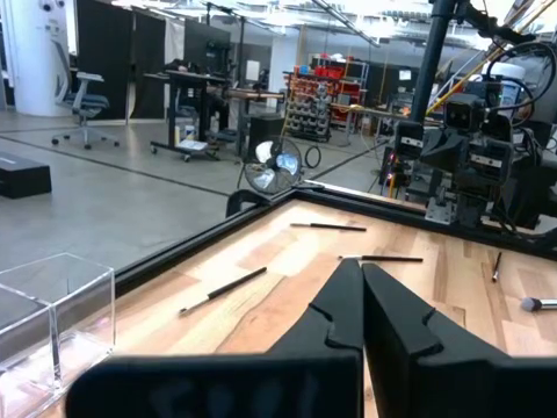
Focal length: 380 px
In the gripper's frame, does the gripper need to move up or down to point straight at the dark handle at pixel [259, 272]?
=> Down
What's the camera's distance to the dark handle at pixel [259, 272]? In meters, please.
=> 0.397 meters
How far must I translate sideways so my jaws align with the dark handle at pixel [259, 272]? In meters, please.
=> Left by 0.086 meters
